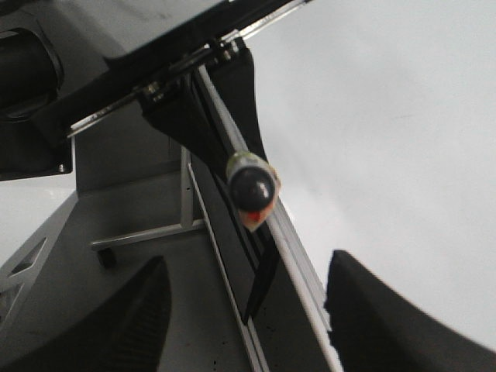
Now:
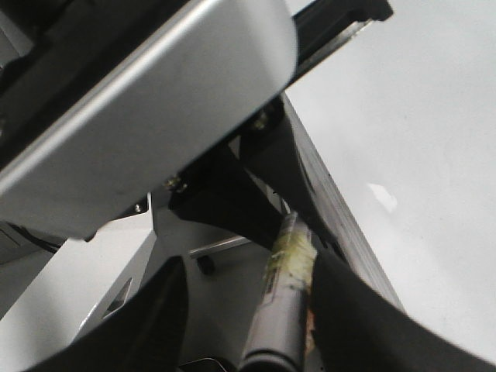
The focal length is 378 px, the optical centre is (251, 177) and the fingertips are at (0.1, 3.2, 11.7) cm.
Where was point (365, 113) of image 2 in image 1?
[285, 100]
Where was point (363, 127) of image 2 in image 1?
[283, 111]
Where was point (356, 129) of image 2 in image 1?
[277, 112]
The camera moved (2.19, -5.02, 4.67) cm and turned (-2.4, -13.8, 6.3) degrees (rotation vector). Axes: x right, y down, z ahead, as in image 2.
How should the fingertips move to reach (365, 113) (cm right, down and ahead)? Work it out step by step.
Same point in image 1: (285, 100)
Lens distortion: small
Corrected for the turn = (285, 100) rotated by (2.4, 13.8, -6.3) degrees = (371, 70)
Parallax in y = 70 − 113 = -43 px
Pixels from centre = 70 − 177 = -107 px
Depth = (focal length × move down − pixels from centre × move ahead) ÷ parallax = (378 × (-5.02) − (-107) × 4.67) ÷ (-43) = (-1897.56 − (-499.69)) ÷ (-43) = -1397.87 ÷ (-43) = 32.5 cm
Right of the camera = (x − centre x) × depth ÷ focal length = (365 − 251) × 32.5 ÷ 378 = 9.8 cm
Down from the camera = (y − centre y) × depth ÷ focal length = (113 − 177) × 32.5 ÷ 378 = -5.5 cm
From the fingertips = (right, down, depth) − fingertips = (9.8, -5.5, 32.5) − (0.1, 3.2, 11.7) = (9.7, -8.7, 20.8) cm
Would closing now pinch that exact spot? no
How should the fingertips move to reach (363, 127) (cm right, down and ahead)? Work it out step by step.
Same point in image 1: (283, 111)
Lens distortion: small
Corrected for the turn = (283, 111) rotated by (2.4, 13.8, -6.3) degrees = (370, 82)
Parallax in y = 82 − 127 = -45 px
Pixels from centre = 82 − 177 = -95 px
Depth = (focal length × move down − pixels from centre × move ahead) ÷ parallax = (378 × (-5.02) − (-95) × 4.67) ÷ (-45) = (-1897.56 − (-443.65)) ÷ (-45) = -1453.91 ÷ (-45) = 32.3 cm
Right of the camera = (x − centre x) × depth ÷ focal length = (363 − 251) × 32.3 ÷ 378 = 9.6 cm
Down from the camera = (y − centre y) × depth ÷ focal length = (127 − 177) × 32.3 ÷ 378 = -4.3 cm
From the fingertips = (right, down, depth) − fingertips = (9.6, -4.3, 32.3) − (0.1, 3.2, 11.7) = (9.5, -7.5, 20.6) cm
Would closing now pinch that exact spot? no
